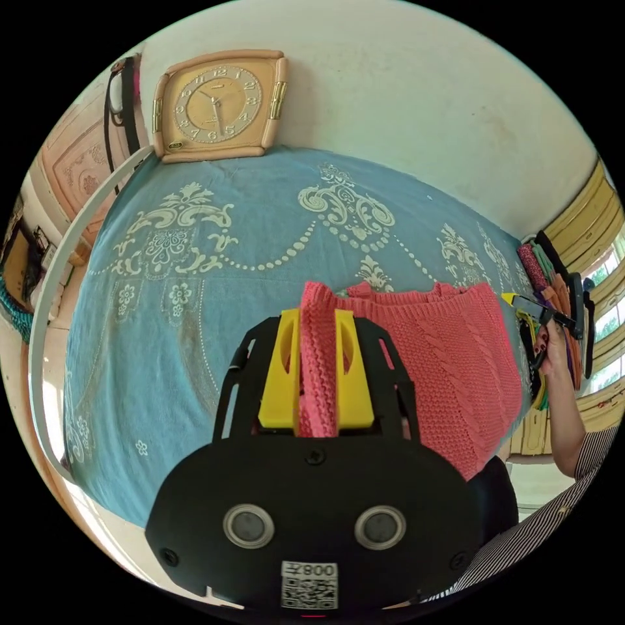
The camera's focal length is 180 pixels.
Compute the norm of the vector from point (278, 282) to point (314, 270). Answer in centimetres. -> Approx. 6.6 centimetres.
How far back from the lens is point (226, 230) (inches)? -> Approx. 11.7 inches.
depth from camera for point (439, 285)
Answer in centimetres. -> Approx. 34.9 centimetres.
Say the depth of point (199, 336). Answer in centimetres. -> Approx. 22.7 centimetres.
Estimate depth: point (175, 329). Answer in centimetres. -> Approx. 22.1 centimetres.
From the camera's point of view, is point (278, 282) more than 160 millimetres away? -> Yes.
